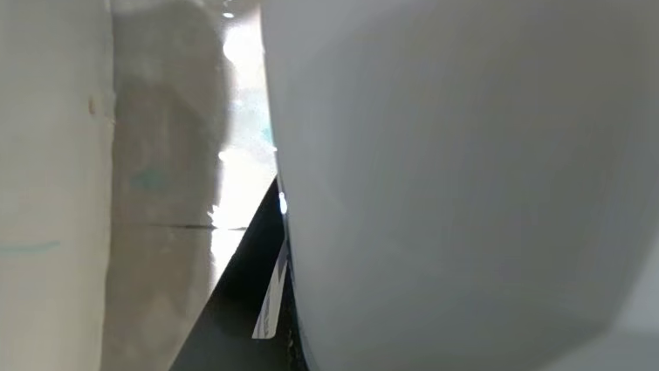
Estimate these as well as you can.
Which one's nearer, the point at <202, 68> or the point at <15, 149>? point at <15, 149>
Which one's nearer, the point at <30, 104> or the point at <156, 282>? point at <30, 104>
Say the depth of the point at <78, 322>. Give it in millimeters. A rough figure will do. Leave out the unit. 457
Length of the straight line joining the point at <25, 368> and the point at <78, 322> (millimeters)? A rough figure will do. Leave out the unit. 53
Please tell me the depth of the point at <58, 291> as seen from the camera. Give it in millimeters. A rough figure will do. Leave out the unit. 439
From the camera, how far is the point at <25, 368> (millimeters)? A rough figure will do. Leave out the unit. 414
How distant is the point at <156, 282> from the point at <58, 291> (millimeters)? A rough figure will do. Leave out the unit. 79
